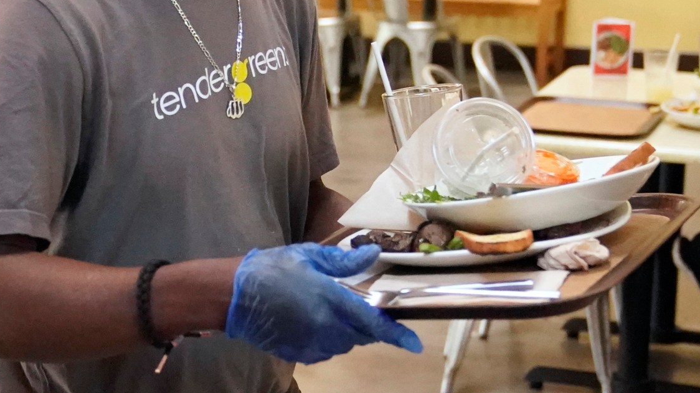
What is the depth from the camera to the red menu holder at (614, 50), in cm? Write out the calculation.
Edges: (611, 17), (611, 75)
Real size parallel to the image plane ≈ 16.4 cm
Size in pixels = 75 - 17 = 58 px
Focal length ≈ 1270 px
Depth = focal length · real size / size in pixels = 1270 · 16.4 / 58 = 359.1 cm
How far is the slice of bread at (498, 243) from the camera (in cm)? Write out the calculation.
Edges: (462, 241), (533, 240)
Real size parallel to the image plane ≈ 6.5 cm
Size in pixels = √((533 - 462)² + (241 - 240)²) = 71 px
Depth = focal length · real size / size in pixels = 1270 · 6.5 / 71 = 116.3 cm
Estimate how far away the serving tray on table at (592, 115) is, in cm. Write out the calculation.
Edges: (521, 108), (663, 117)
Real size parallel to the image plane ≈ 34.9 cm
Size in pixels = √((663 - 521)² + (117 - 108)²) = 142 px
Depth = focal length · real size / size in pixels = 1270 · 34.9 / 142 = 312.1 cm
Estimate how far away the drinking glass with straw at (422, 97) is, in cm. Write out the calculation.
Edges: (380, 57), (399, 148)
Real size parallel to the image plane ≈ 10.4 cm
Size in pixels = √((399 - 380)² + (148 - 57)²) = 93 px
Depth = focal length · real size / size in pixels = 1270 · 10.4 / 93 = 142.0 cm
